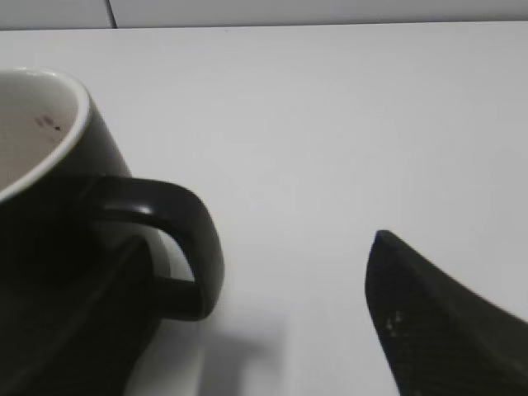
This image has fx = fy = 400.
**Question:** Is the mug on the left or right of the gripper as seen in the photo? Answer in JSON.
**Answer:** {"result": "left"}

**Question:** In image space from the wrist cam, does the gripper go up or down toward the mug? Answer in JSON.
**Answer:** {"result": "up"}

